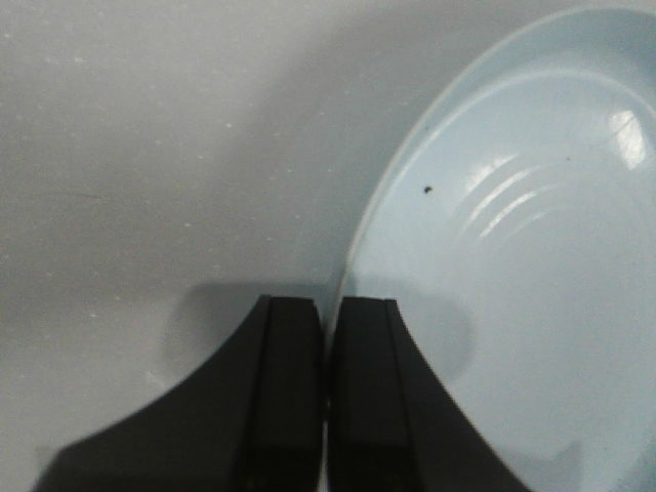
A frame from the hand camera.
(1) Do you think the spot at pixel (542, 212) or the spot at pixel (628, 372) is closer to the camera?
Solution: the spot at pixel (542, 212)
(2) Measure the straight-line distance from the spot at pixel (504, 33) to the spot at pixel (542, 212).
Solution: 5.5 centimeters
(3) How much extra distance from the camera does the spot at pixel (304, 80) have compared with the spot at pixel (420, 436)?
Solution: 6.2 centimeters
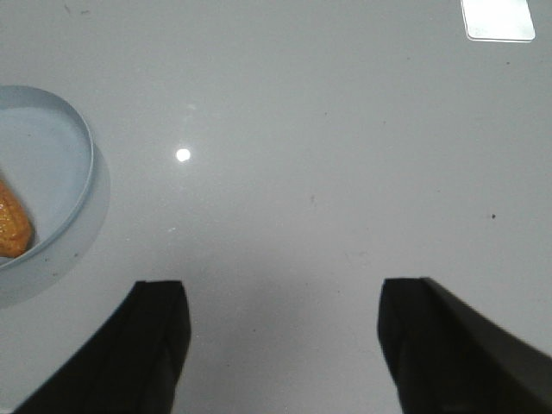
(4) Do you think the spot at pixel (207, 161) or the spot at pixel (69, 302) is closer to the camera?
Solution: the spot at pixel (69, 302)
(5) Measure the straight-line distance from the spot at pixel (103, 333) to the spot at pixel (549, 218).
Solution: 37.9 centimeters
(6) How much extra distance from the camera does the spot at pixel (90, 210) have compared with the spot at pixel (285, 376)?
Solution: 5.6 centimeters
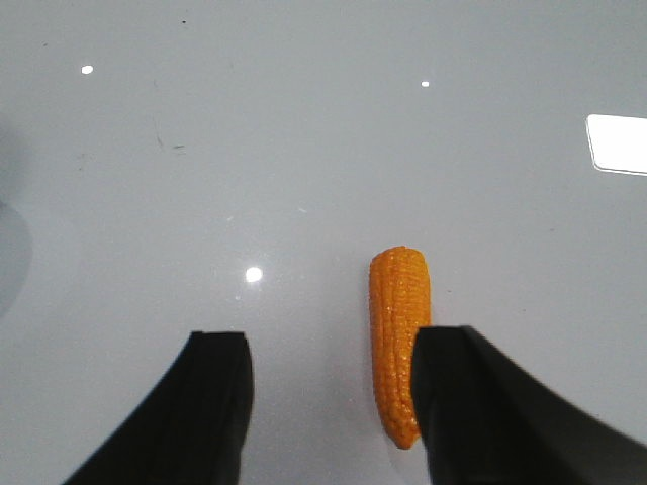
(7) Do you think the spot at pixel (318, 18) or the spot at pixel (39, 197) is closer to the camera?
Solution: the spot at pixel (39, 197)
(8) Measure the straight-line distance from the spot at pixel (404, 423) to the spot at pixel (492, 209).
Solution: 21.5 centimeters
(9) How much extra distance from the camera does the spot at pixel (492, 209) have compared with the spot at pixel (562, 314)?
Solution: 6.1 centimeters
